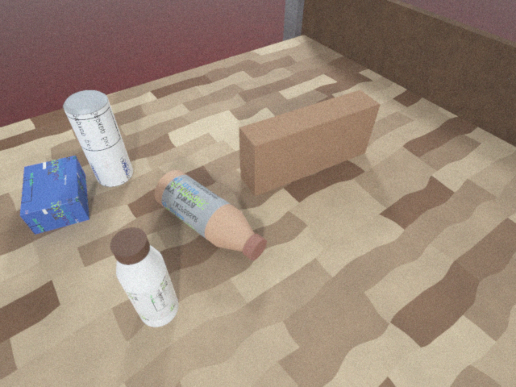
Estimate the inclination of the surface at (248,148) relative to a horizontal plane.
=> 90 deg
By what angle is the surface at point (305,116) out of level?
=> 0 deg
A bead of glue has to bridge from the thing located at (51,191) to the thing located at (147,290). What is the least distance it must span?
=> 15.1 cm
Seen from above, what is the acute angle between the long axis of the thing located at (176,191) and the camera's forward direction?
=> 51 deg
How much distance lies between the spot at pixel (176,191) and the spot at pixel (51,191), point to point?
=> 16.8 cm
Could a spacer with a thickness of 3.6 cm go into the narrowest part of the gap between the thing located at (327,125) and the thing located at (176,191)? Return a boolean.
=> True
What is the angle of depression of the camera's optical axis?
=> 47 deg
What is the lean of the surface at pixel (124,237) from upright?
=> 90 deg
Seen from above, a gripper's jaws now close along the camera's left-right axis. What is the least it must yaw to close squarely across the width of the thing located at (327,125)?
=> 61 deg
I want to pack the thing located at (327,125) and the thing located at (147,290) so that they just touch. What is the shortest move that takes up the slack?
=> 17.8 cm
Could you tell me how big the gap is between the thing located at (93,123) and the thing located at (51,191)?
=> 1.6 cm
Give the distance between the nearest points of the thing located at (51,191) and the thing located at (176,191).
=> 9.3 cm
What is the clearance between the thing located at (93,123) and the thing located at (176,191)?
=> 7.8 cm
